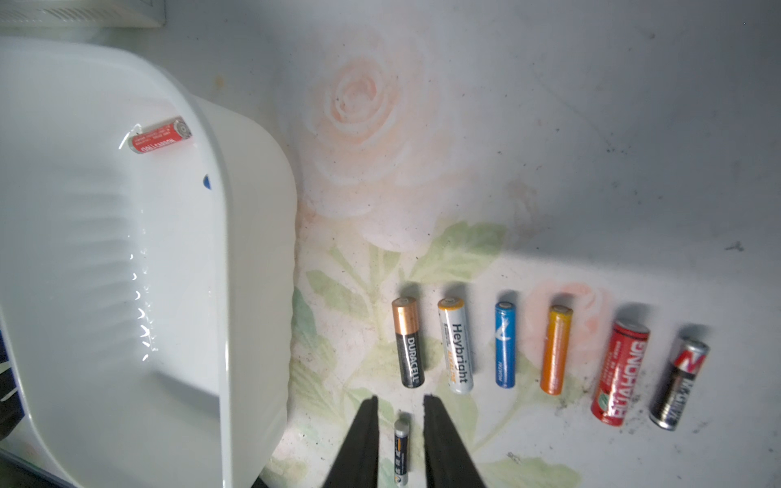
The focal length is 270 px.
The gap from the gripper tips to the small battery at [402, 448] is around 10.5 centimetres.
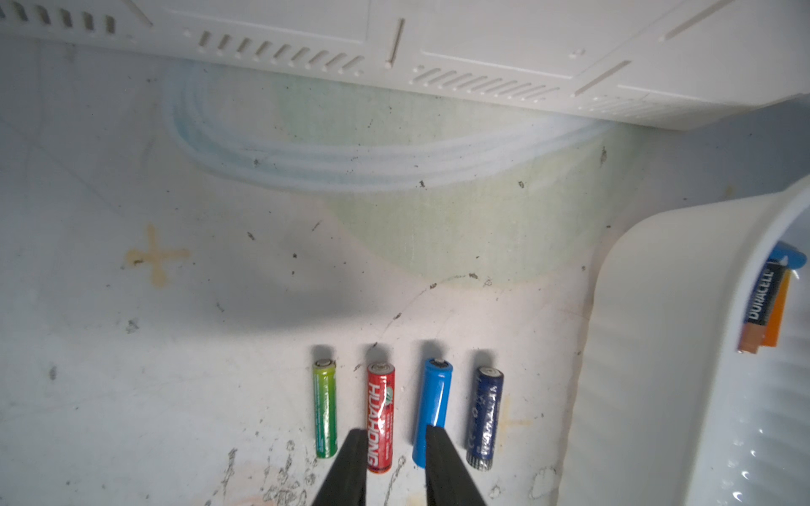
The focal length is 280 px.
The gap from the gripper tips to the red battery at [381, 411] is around 3.8 centimetres.
